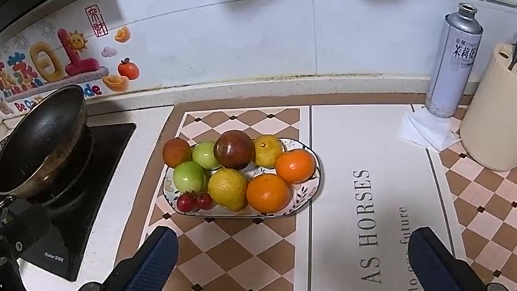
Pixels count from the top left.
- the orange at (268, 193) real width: 6 cm
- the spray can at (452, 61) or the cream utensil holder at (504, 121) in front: The cream utensil holder
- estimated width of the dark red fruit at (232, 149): 7 cm
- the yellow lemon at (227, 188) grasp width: 6 cm
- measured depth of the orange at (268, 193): 41 cm
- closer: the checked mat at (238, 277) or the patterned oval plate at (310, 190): The checked mat
